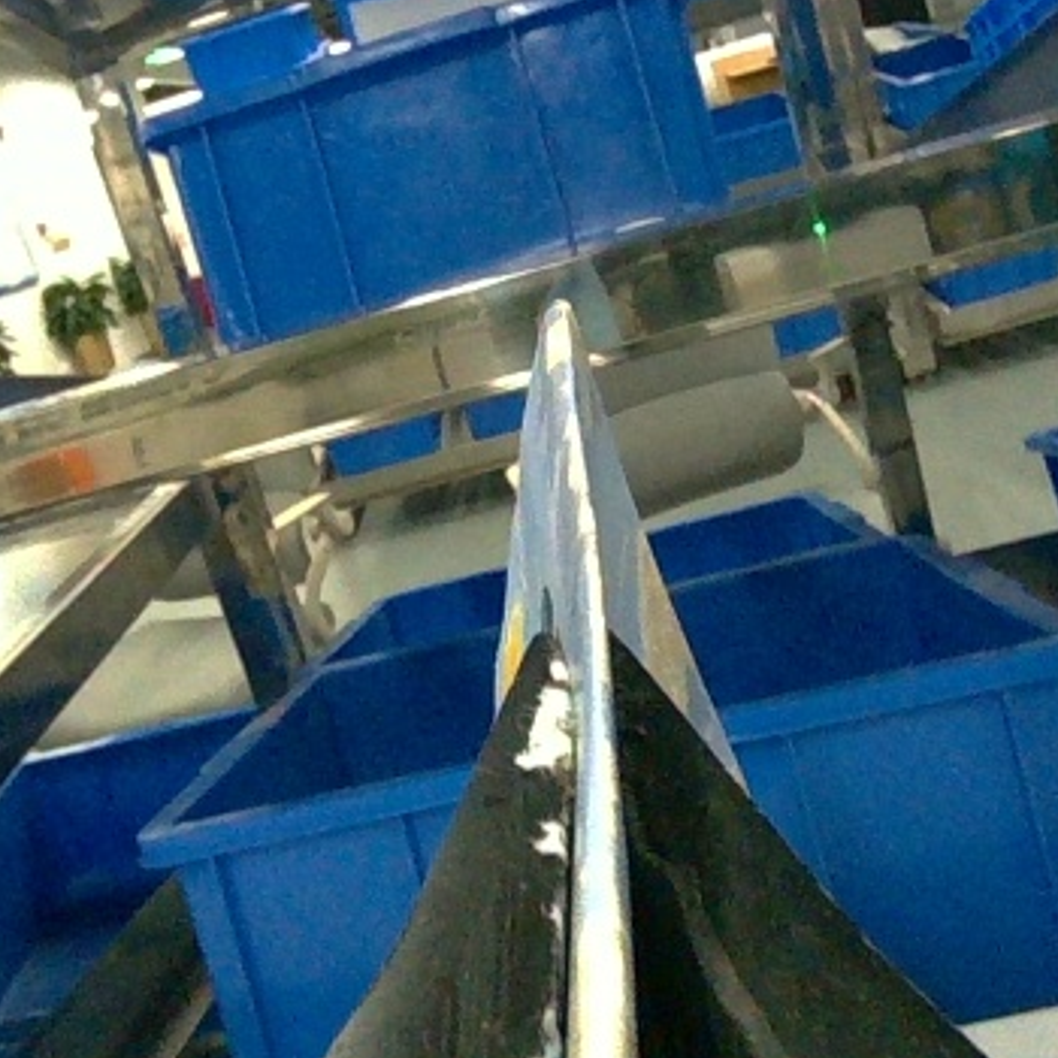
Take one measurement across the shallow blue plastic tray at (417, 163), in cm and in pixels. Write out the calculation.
Real span: about 33.2 cm
Edges: (191, 230), (696, 82)
Span in the image = sqrt((696 - 191)^2 + (230 - 82)^2) = 526 px
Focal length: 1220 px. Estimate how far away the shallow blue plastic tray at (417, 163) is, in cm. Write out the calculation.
Depth = focal length * real span / span in the image = 1220 * 33.2 / 526 = 77.0 cm
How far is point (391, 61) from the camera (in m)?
0.761
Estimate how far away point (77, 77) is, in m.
1.144
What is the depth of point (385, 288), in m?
0.780
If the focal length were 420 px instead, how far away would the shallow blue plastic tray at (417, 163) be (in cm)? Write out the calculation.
Depth = focal length * real span / span in the image = 420 * 33.2 / 526 = 26.5 cm
